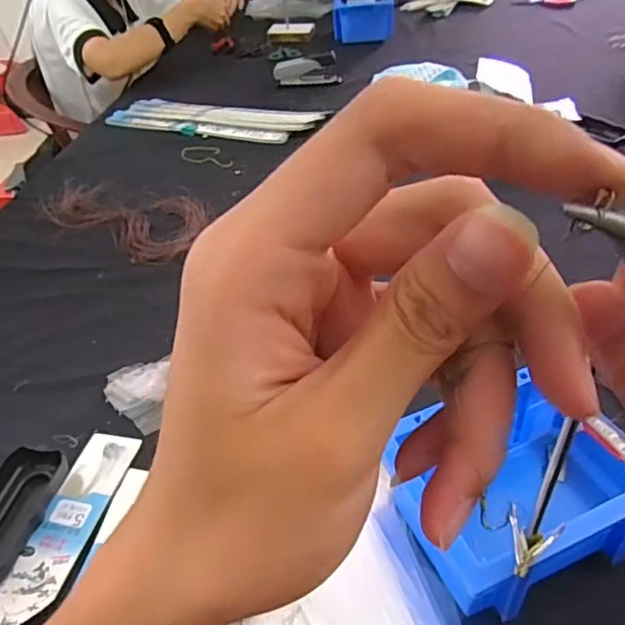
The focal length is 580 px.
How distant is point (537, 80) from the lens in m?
1.15

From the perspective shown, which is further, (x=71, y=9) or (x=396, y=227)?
(x=71, y=9)

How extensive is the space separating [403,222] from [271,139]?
0.94 metres

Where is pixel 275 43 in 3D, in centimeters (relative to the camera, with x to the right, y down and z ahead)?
(-9.1, -66.8, 149.6)

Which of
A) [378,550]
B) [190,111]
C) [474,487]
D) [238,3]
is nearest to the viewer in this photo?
[474,487]

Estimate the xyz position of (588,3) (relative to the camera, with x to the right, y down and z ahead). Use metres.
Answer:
(0.741, -0.826, 1.609)

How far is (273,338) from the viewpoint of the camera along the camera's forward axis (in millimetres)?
126

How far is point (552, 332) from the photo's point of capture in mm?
125

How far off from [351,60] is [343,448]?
1.41 m

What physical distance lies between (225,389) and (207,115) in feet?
3.54

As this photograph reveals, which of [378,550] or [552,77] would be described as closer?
[378,550]

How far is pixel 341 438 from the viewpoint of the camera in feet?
0.39

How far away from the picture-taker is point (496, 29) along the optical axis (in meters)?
1.43

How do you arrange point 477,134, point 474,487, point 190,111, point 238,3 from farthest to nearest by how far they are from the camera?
point 238,3 > point 190,111 > point 474,487 > point 477,134

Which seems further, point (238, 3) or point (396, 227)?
point (238, 3)

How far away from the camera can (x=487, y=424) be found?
0.14 metres

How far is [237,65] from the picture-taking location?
130.3 centimetres

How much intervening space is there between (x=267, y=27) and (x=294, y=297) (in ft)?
5.22

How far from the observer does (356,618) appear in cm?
36.0

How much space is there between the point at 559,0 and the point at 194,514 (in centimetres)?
191.6

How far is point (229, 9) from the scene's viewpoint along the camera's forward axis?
4.822ft

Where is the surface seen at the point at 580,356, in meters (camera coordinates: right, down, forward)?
(0.057, 0.009, 0.124)

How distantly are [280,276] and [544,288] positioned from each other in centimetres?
5.6
